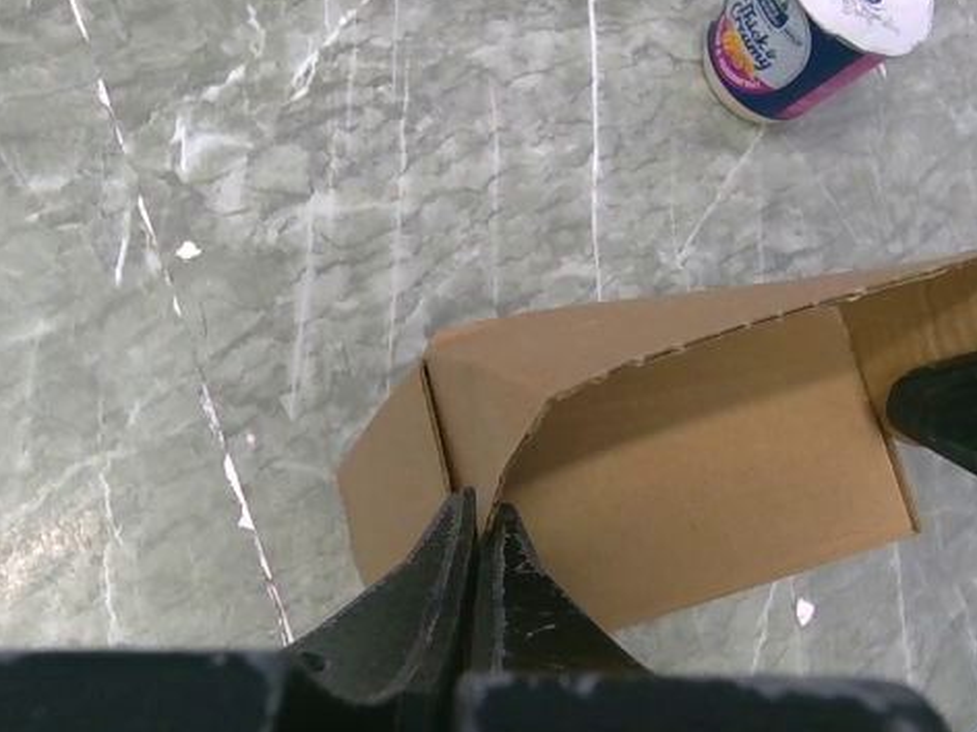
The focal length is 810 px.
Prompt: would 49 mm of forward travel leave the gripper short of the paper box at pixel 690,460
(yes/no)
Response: No

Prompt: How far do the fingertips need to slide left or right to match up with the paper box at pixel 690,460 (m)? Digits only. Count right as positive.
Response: 0.042

